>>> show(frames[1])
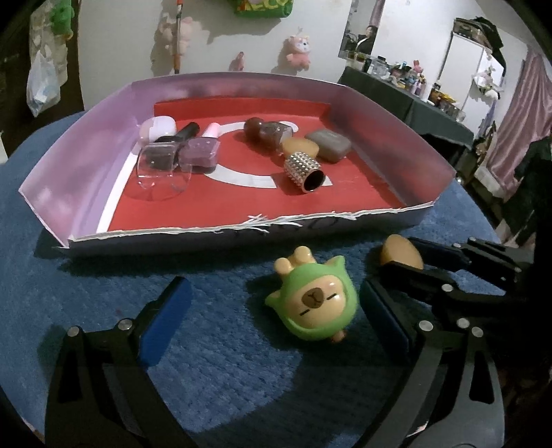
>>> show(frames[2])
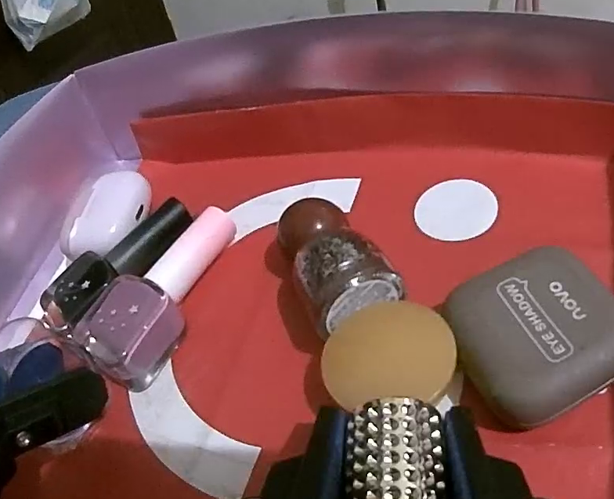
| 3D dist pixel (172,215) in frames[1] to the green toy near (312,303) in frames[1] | 11.3 cm |
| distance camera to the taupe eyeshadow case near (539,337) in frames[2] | 11.4 cm |
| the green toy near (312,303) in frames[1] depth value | 8.9 cm |
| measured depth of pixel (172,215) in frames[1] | 14.3 cm |
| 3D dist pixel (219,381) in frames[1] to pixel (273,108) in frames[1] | 30.8 cm |
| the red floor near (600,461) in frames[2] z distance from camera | 10.0 cm |
